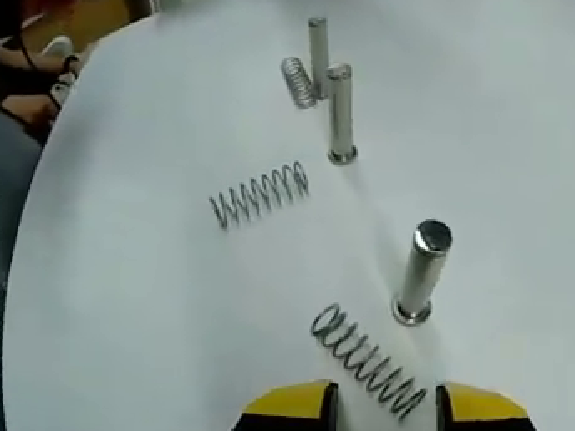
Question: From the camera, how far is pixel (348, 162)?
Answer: The range from the camera to pixel (348, 162) is 20.0 centimeters.

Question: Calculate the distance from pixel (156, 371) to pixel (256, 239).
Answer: The distance from pixel (156, 371) to pixel (256, 239) is 8.2 centimeters.

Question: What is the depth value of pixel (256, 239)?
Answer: Pixel (256, 239) is at a depth of 17.9 centimeters.

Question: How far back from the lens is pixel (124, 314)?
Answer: Judging by eye, pixel (124, 314) is 16.7 centimeters from the camera.

